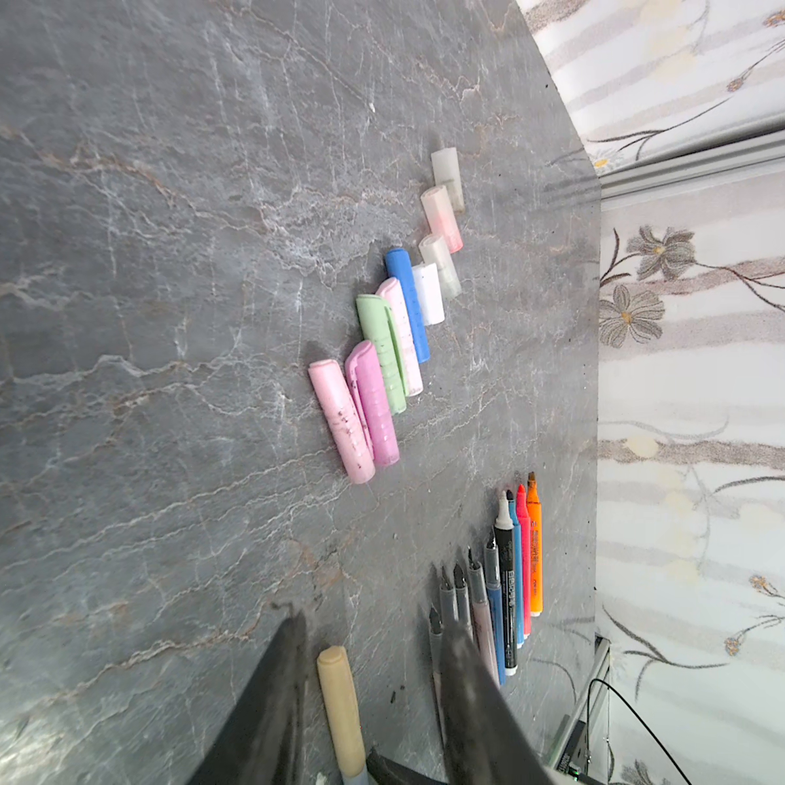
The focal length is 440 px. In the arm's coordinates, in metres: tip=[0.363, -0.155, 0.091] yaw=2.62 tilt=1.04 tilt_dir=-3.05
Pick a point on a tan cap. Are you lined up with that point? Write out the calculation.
Tan cap: pixel (339, 694)
Going straight down, the gripper lands at: (177, 564)
Offset right in the image ≈ 0.068 m
Offset up in the image ≈ -0.066 m
Image right, in the arm's axes = (cos(yaw), sin(yaw)) = (cos(2.62), sin(2.62)) = (-0.867, 0.498)
Image up, in the arm's axes = (-sin(yaw), cos(yaw)) = (-0.498, -0.867)
Move = offset right × image right + offset up × image up = 0.068 × (-0.867, 0.498) + (-0.066) × (-0.498, -0.867) = (-0.026, 0.091) m
Target = tip + move = (0.363, -0.155) + (-0.026, 0.091) = (0.337, -0.064) m
Distance to move = √((-0.026)² + 0.091²) = 0.095 m
Lined up (within 0.02 m)? 0.095 ≥ 0.02, so no
